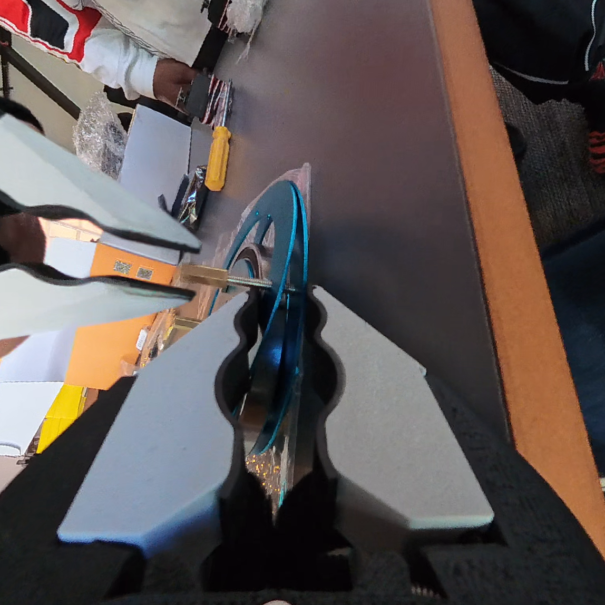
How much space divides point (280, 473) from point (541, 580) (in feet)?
0.39

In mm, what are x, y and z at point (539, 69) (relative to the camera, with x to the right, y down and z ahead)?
(372, -362, 722)

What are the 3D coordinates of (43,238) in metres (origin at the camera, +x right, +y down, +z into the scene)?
(-0.122, -0.028, 0.197)

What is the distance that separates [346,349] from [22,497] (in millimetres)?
71

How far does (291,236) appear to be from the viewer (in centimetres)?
14.8

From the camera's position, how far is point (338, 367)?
9.8 cm

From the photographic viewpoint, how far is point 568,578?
0.188 ft

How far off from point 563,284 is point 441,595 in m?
0.28

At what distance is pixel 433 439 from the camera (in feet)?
0.26

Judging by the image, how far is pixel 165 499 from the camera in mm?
65

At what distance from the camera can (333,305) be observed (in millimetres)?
123

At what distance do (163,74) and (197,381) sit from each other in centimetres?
71.6

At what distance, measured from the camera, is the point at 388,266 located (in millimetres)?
150

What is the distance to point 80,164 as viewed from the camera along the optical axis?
0.13 m

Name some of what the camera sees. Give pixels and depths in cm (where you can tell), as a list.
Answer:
- grey tabletop [371,101]: 19.4 cm
- upright blue disc [267,216]
